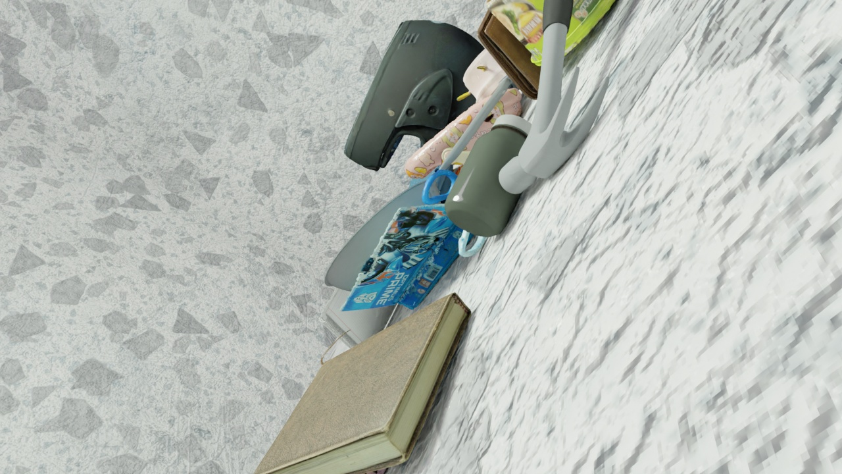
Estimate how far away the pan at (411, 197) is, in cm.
78.6
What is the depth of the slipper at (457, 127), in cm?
85.5
